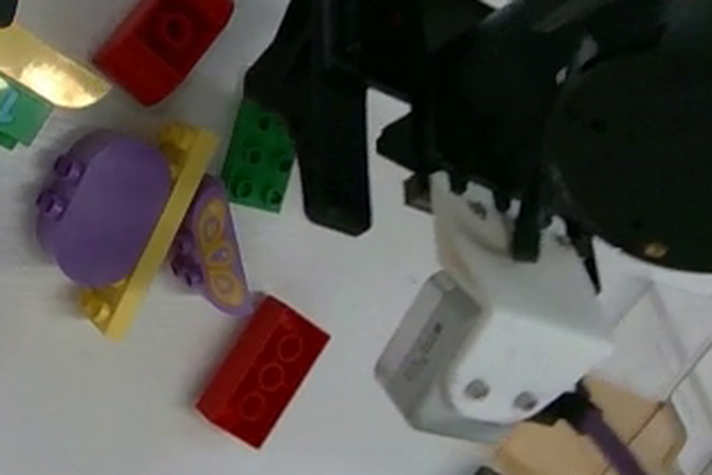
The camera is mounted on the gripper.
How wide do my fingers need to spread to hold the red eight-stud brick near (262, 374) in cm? About 3.8 centimetres.
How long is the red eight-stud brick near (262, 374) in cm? About 6.5 centimetres.
